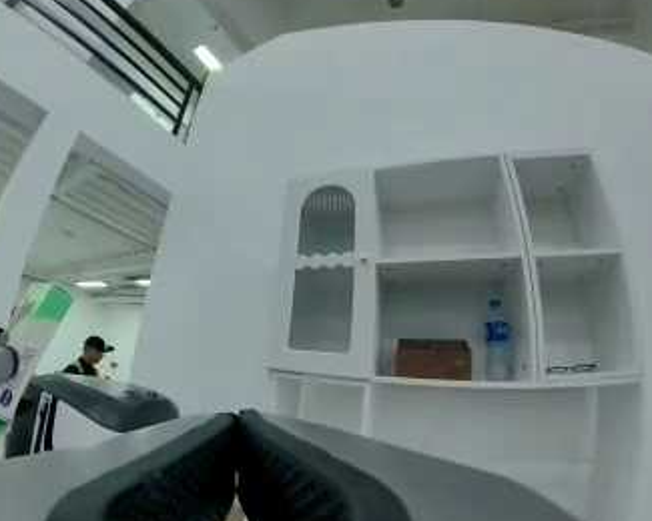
Q1. pixel 221,49 vs pixel 458,415, which is further away
Tell me briefly.
A1. Probably pixel 221,49.

Q2. Which is the more distant of pixel 141,207 and pixel 484,367? Tell me briefly.
A2. Pixel 141,207, I'd say.

Q3. Tell me how far into the scene pixel 279,23 sits, measured from the camera. Use cm. Tell me briefly.
A3. Pixel 279,23 sits about 422 centimetres away.

Q4. What's the range from the camera to pixel 93,261 in cm? Tell me briefly.
A4. About 418 centimetres from the camera.

